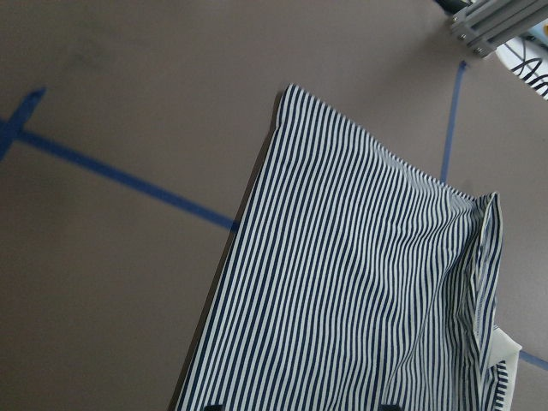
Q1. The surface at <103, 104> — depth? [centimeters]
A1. 30.9 centimeters

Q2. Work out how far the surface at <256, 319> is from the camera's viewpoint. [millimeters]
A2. 327 millimeters

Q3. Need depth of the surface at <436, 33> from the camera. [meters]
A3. 0.520 meters

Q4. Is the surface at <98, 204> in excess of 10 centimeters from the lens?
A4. yes

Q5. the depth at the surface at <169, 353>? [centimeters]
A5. 29.3 centimeters

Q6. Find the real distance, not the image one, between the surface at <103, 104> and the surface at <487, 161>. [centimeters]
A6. 45.8 centimeters

